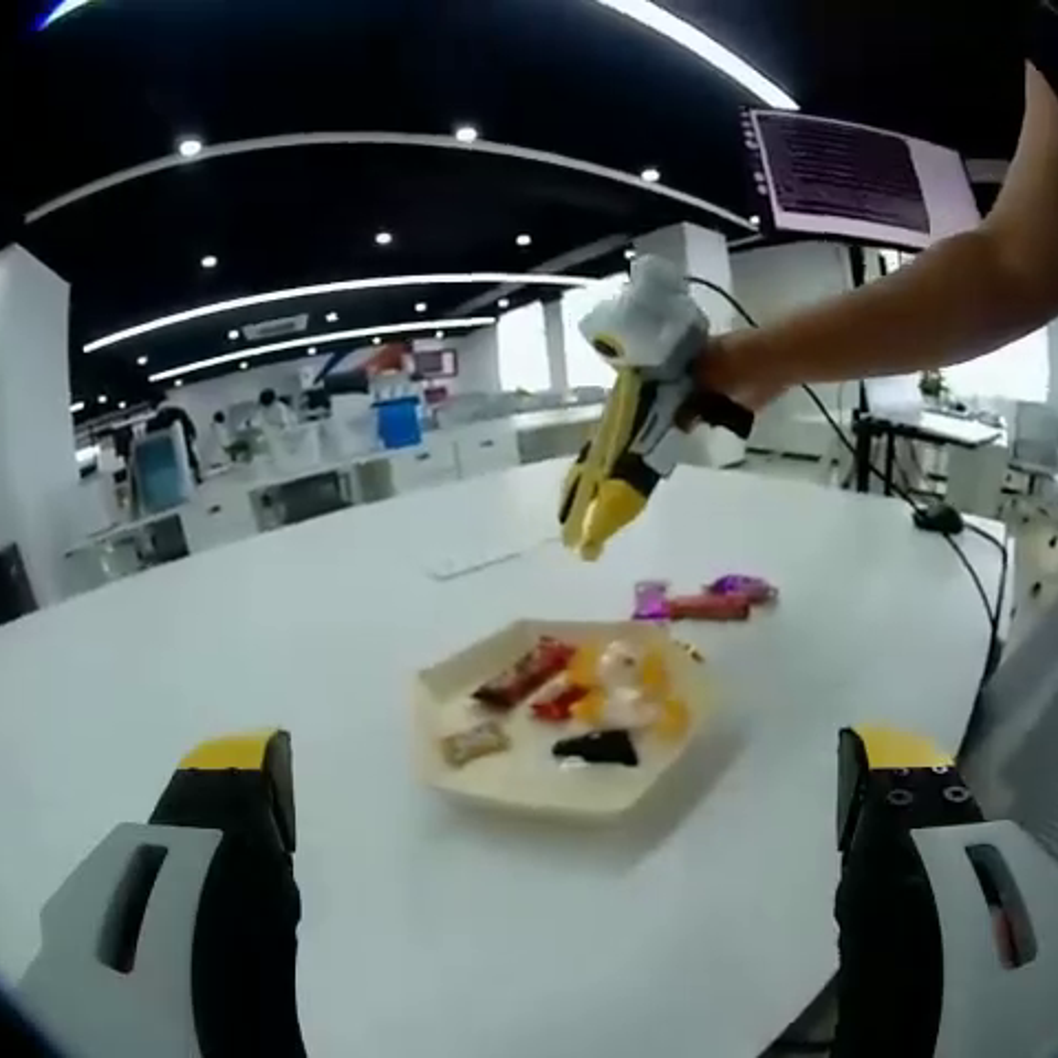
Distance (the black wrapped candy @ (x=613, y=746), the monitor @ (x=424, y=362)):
561 cm.
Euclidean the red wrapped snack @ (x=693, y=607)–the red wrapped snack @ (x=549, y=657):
16 cm.
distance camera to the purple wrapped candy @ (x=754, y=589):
45 cm.
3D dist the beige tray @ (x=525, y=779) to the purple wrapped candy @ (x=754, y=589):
30 cm.
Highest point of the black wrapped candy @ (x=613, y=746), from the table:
2 cm.
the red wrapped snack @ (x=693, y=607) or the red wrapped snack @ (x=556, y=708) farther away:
The red wrapped snack @ (x=693, y=607).
